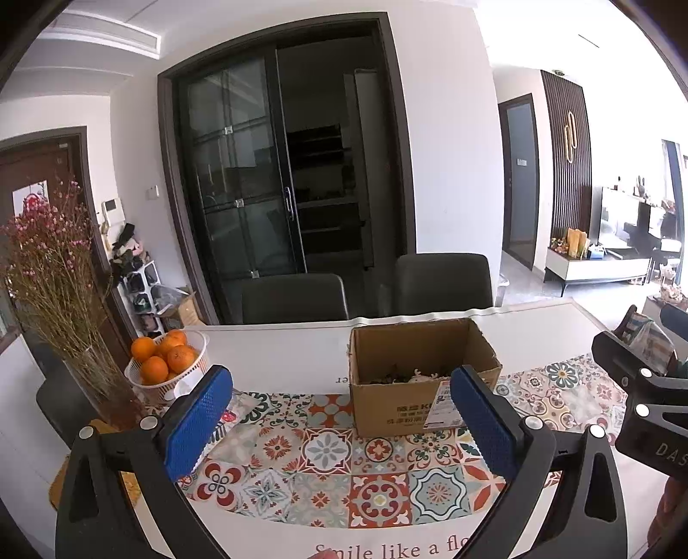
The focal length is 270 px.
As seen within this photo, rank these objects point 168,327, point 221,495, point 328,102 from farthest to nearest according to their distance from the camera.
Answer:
point 328,102 > point 168,327 > point 221,495

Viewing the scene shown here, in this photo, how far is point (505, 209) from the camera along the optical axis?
10.346 ft

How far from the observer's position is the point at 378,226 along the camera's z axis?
1739 mm

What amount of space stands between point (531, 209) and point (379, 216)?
2.927 meters

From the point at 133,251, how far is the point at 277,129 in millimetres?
1373

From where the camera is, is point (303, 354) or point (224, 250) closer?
point (303, 354)

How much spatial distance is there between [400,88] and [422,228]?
0.861 m

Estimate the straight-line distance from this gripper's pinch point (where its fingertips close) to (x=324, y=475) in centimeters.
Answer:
36.7

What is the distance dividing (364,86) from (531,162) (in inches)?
119.82

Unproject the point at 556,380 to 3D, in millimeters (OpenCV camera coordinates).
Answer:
(507, 207, 442)

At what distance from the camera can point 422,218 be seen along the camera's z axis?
57.99 inches

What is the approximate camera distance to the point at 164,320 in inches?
67.25

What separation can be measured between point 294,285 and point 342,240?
2671mm

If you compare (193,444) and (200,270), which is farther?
(200,270)

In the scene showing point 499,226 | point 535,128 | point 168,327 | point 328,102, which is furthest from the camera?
point 328,102

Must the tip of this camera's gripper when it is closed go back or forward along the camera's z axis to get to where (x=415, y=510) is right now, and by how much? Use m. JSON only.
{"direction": "forward", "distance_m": 0.159}

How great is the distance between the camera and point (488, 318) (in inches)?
28.34

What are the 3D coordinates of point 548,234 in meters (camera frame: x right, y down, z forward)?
(2.263, -0.637, 2.183)

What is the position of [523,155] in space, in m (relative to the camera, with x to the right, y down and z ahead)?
(2.628, -1.975, 2.756)

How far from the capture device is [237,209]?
163.3 centimetres

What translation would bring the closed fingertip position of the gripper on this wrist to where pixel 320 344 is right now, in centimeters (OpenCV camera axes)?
(-5.7, 11.0, 59.2)

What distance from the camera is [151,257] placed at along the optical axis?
1.676 metres

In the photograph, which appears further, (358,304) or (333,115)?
(333,115)

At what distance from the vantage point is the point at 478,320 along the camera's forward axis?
718 mm

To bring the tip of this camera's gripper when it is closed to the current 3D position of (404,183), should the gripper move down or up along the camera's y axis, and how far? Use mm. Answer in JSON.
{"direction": "up", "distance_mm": 659}

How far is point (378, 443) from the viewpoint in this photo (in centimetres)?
42.2

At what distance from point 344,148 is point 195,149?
2143 millimetres
